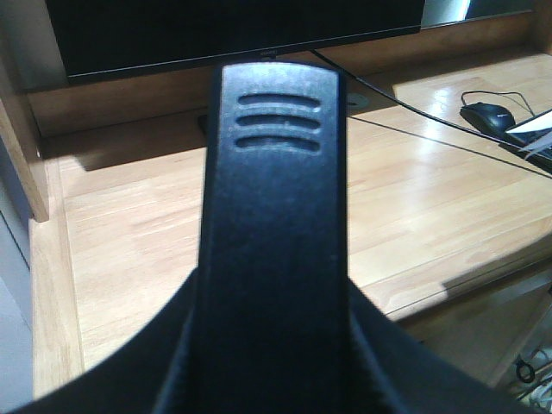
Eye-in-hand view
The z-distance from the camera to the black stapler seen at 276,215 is 9 centimetres.
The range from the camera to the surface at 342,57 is 90 centimetres.
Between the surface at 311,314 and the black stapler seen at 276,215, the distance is 2 centimetres.
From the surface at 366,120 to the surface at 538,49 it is 60 centimetres.
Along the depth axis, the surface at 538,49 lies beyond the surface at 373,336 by 95 centimetres.
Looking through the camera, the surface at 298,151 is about 9 centimetres away.
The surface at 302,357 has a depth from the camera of 7 centimetres.
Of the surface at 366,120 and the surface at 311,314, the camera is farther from the surface at 366,120.
